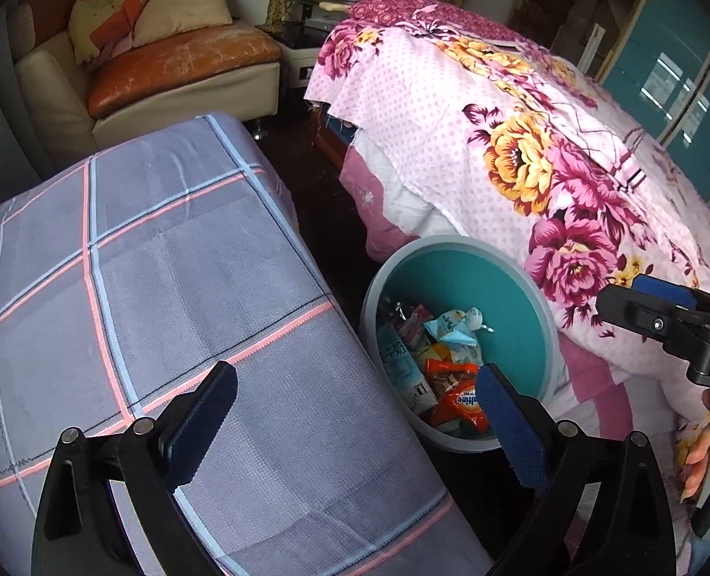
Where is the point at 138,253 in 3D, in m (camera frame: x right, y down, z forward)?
(-0.176, -0.028, 0.194)

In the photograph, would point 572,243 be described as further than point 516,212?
No

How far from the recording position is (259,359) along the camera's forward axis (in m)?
0.178

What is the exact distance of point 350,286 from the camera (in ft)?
2.765

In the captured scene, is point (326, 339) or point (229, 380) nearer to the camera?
point (229, 380)

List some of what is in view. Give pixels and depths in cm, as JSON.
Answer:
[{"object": "plaid-covered stool", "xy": [145, 285], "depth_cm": 18.4}]

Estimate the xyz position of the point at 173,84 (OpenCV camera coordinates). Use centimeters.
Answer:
(-52.0, -58.2, 58.3)

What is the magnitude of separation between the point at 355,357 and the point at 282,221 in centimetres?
12.2

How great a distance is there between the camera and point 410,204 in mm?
465

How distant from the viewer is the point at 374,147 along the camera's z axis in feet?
1.627

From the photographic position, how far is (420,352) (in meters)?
0.377

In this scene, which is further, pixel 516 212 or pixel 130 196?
pixel 516 212

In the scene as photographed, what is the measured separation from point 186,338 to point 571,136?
0.496 meters

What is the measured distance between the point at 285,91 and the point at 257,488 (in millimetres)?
1376

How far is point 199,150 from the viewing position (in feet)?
0.854

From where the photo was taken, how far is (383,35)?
38.0 centimetres

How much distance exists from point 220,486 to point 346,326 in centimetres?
13.6

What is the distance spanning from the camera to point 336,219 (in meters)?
0.940
